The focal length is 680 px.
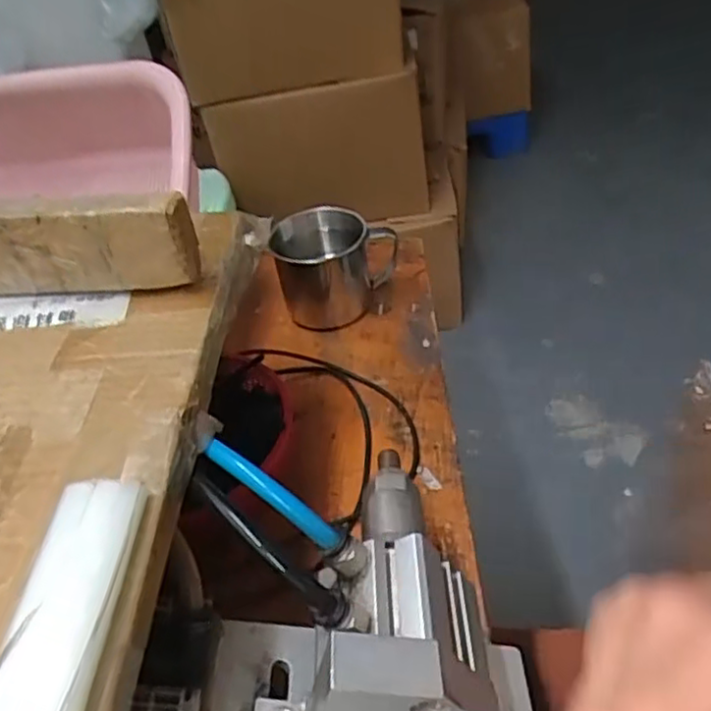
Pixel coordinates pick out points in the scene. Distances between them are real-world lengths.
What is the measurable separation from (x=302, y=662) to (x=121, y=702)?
109mm

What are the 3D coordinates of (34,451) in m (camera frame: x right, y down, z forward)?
(-0.121, 0.036, 0.256)

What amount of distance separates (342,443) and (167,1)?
3.845 ft

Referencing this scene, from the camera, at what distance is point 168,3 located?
129.4 cm

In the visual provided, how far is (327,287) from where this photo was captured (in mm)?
538

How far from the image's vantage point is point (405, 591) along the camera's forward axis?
10.18 inches

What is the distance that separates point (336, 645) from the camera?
225 mm

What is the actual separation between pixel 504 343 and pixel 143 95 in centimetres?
122.8

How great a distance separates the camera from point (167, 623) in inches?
10.53

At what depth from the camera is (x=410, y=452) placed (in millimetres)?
425

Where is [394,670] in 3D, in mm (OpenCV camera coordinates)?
(13, 103, 224)

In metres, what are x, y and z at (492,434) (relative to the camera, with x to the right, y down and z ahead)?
(0.293, 0.169, 1.455)

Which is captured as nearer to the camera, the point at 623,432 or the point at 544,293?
the point at 623,432

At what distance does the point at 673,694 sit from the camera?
0.557ft

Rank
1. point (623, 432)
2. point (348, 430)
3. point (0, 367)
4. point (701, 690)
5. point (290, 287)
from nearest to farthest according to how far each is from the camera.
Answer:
point (701, 690), point (0, 367), point (348, 430), point (290, 287), point (623, 432)

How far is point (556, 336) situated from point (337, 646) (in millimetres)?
1608

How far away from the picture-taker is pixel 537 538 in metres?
1.527

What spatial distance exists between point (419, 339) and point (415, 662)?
0.996 ft

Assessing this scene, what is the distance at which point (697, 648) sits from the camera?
0.175 m

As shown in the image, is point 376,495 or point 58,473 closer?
point 58,473

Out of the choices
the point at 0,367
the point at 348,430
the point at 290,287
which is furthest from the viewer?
the point at 290,287

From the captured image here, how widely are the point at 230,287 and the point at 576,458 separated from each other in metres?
1.191

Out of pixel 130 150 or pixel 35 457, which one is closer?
pixel 35 457
